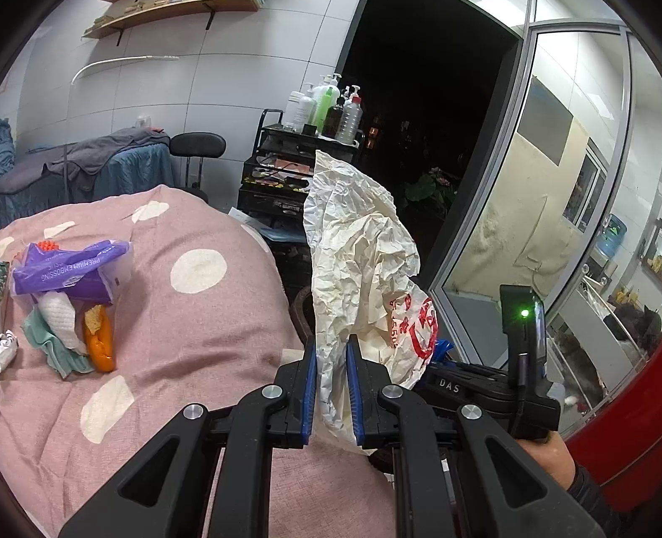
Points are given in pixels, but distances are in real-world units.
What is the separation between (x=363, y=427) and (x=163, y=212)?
39.6 cm

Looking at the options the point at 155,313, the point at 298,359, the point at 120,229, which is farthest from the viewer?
the point at 120,229

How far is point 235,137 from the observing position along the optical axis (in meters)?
1.165

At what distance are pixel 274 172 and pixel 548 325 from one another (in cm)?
124.6

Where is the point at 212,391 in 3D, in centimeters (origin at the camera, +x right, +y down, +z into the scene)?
(-8.6, 8.8, 15.7)

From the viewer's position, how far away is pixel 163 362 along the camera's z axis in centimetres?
15.9

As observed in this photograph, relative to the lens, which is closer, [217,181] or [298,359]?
[298,359]

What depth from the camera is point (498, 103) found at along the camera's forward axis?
3.573 ft

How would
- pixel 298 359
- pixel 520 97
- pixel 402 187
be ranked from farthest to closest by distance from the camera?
1. pixel 402 187
2. pixel 520 97
3. pixel 298 359

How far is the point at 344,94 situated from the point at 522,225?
153.6 centimetres

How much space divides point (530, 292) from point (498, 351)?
155.8 centimetres

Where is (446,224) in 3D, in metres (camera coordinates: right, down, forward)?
(0.780, -0.305, 1.615)

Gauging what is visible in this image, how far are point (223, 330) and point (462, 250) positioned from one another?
5.476ft

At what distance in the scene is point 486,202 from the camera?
137.3 centimetres

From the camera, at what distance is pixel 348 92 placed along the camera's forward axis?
0.793m

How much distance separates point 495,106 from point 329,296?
1.758 m

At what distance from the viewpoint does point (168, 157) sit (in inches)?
39.90

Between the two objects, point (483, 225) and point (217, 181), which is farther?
point (483, 225)

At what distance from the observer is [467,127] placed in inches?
76.05

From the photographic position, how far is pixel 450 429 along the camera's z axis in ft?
0.201

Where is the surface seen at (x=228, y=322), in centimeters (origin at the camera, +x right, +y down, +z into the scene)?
(-9.3, 4.8, 21.7)

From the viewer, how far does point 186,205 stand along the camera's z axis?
0.364 metres

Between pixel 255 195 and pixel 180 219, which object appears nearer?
pixel 180 219
